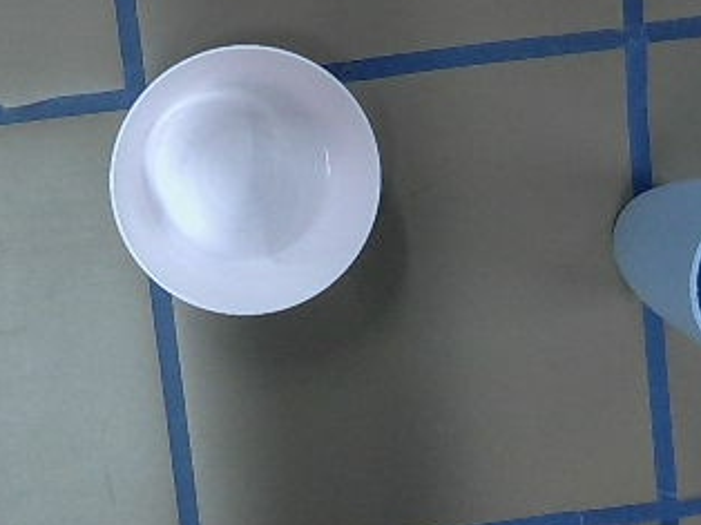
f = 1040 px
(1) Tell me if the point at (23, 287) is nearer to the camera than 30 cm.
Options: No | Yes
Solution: No
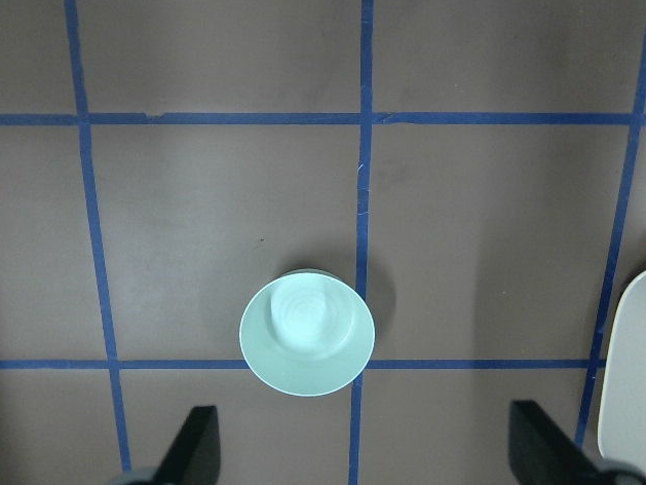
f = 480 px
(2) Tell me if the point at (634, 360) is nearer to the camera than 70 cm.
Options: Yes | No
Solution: Yes
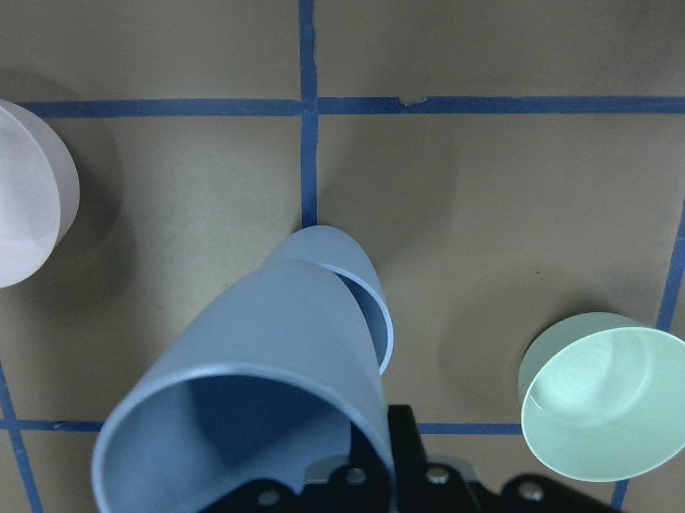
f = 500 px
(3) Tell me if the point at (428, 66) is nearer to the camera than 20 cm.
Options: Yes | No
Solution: No
